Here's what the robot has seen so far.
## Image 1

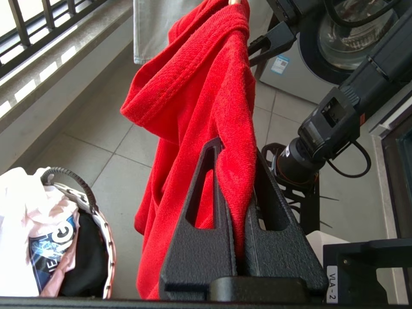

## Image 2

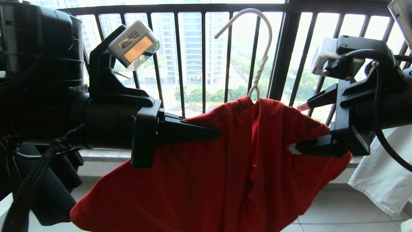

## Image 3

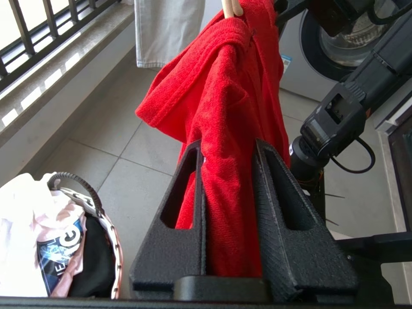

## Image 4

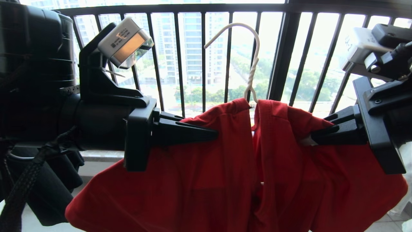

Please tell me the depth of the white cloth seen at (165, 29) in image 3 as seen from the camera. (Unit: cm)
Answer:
95.9 cm.
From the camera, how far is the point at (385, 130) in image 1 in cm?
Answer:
124.0 cm.
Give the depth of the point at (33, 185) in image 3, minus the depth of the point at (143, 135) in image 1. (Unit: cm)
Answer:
-78.5 cm.
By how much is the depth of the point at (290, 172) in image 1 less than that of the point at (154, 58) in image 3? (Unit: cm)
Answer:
41.2 cm.
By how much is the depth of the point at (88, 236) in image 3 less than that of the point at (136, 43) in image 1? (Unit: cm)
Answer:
24.2 cm.
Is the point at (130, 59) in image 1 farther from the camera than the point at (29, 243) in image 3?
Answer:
Yes.
